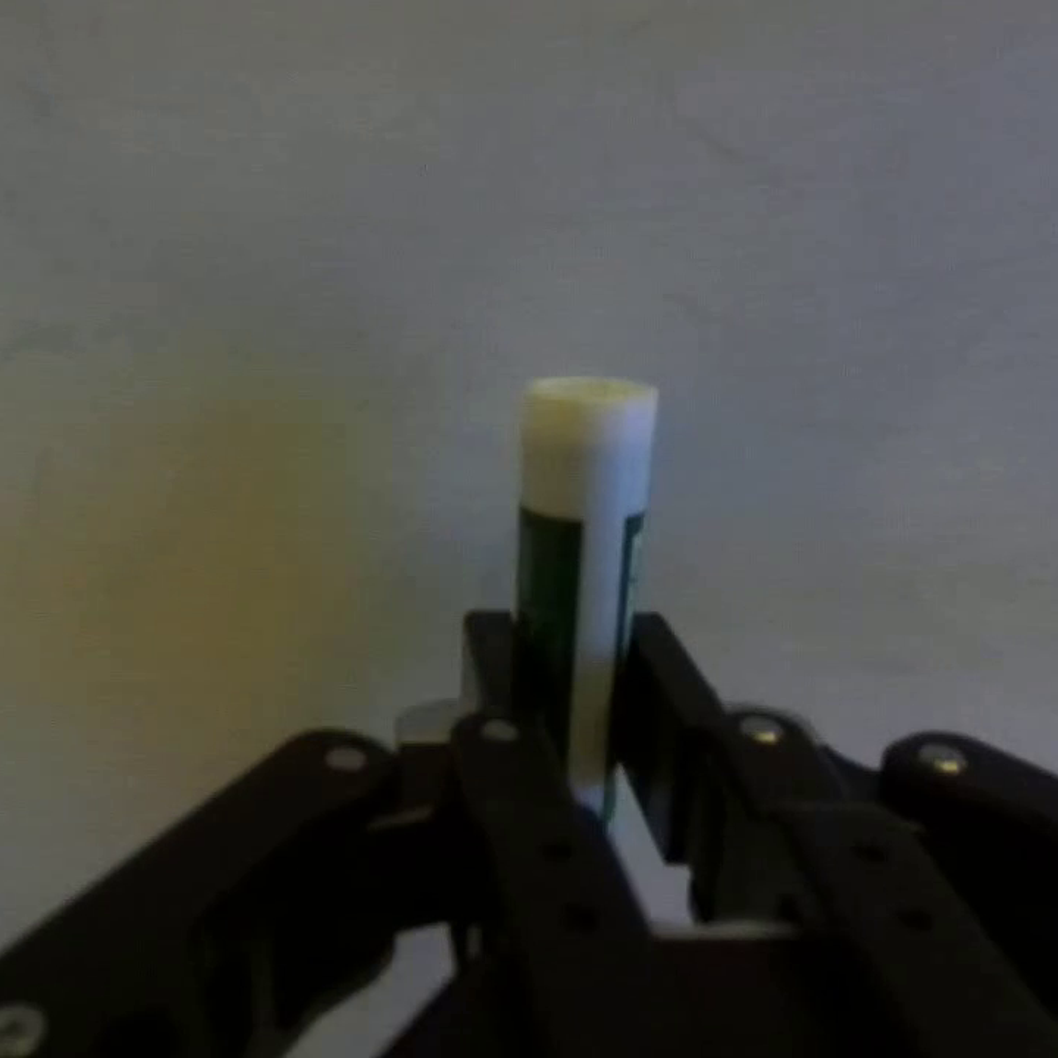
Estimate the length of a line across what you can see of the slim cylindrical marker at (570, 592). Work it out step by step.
True size ≈ 1.6 cm
Edge pixels: (517, 587), (633, 598)
Apparent size = √((633 - 517)² + (598 - 587)²) = 117 px
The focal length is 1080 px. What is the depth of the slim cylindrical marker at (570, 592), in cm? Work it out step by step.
Depth = focal length · true size / apparent size = 1080 · 1.6 / 117 = 14.8 cm
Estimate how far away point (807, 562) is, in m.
0.18
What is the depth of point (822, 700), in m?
0.19
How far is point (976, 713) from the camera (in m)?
0.19
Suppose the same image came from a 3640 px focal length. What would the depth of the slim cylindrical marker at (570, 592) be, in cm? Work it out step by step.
Depth = focal length · true size / apparent size = 3640 · 1.6 / 117 = 49.8 cm
